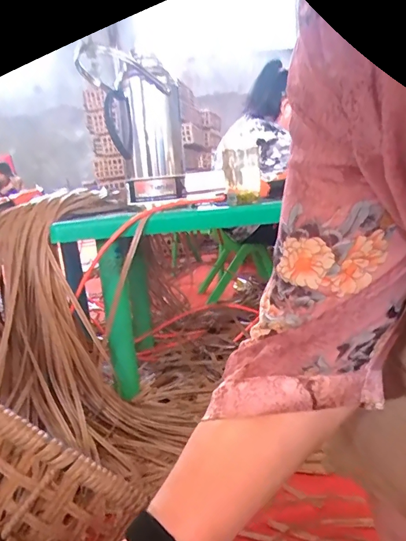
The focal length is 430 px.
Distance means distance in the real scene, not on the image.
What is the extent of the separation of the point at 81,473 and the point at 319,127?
0.366 m

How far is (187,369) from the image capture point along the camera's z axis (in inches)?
49.90

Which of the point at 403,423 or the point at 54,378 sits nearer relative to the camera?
the point at 403,423

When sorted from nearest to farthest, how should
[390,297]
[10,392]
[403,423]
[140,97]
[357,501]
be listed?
1. [390,297]
2. [403,423]
3. [357,501]
4. [10,392]
5. [140,97]

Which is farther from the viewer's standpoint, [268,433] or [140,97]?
[140,97]

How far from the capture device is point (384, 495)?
40.1 centimetres

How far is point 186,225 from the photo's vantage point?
907 mm

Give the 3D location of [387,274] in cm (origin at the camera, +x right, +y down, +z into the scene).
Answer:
(11.5, 0.2, 27.1)

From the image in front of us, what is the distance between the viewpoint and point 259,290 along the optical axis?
6.899ft

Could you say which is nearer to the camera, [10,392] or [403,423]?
[403,423]

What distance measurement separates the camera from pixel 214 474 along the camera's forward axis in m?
0.290

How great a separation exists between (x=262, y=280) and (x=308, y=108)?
6.369ft

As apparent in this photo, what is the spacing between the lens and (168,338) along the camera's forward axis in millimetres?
1475

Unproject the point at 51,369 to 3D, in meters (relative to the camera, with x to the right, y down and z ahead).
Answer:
(-0.341, 0.222, 0.978)

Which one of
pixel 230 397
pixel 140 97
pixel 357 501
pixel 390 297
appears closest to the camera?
pixel 390 297

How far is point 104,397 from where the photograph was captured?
0.956 m

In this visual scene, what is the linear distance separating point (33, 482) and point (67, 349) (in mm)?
594

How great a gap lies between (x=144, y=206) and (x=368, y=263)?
882 millimetres

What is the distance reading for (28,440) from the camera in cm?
39.6

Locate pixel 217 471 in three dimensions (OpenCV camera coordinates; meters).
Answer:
(0.009, 0.135, 0.291)

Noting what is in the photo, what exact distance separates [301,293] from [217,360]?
101.6cm

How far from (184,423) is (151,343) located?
0.509 meters

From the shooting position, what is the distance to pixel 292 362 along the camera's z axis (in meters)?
0.303
